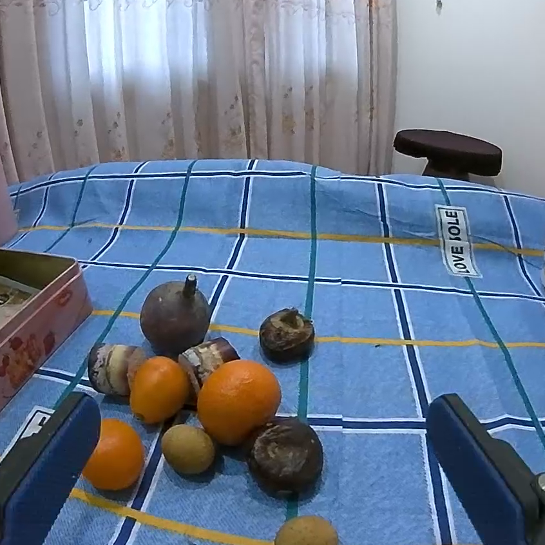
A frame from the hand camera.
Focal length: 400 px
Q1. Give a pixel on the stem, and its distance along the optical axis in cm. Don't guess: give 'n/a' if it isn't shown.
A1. (189, 287), 25 centimeters

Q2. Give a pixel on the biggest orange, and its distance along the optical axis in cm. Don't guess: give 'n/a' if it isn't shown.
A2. (239, 401), 19 centimeters

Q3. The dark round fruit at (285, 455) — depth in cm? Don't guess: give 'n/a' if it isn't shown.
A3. 18

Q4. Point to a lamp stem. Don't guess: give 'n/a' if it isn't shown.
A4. n/a

